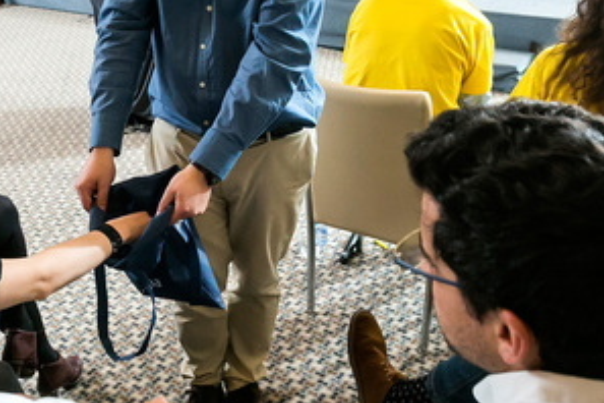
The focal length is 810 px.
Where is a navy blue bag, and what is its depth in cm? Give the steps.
Pixel: (153, 257)
Endpoints: (145, 351), (149, 176)
Span in pixels = √((149 − 145)² + (351 − 176)²) = 175 px
True span ≈ 39.3 cm
Distance = focal length × true span ÷ span in pixels = 810 × 39.3 ÷ 175 = 181.9 cm
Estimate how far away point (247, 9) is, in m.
1.783
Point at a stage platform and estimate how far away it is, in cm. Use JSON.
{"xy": [523, 3], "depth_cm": 477.7}
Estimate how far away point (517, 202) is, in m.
0.999
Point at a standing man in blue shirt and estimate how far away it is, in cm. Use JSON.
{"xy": [216, 53], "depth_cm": 183.6}
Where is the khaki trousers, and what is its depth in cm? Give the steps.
Pixel: (243, 249)
Endpoints: (226, 387), (251, 147)
Span in pixels = √((251 − 226)² + (387 − 147)²) = 241 px
True span ≈ 59.7 cm
Distance = focal length × true span ÷ span in pixels = 810 × 59.7 ÷ 241 = 200.7 cm
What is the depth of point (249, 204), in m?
1.976
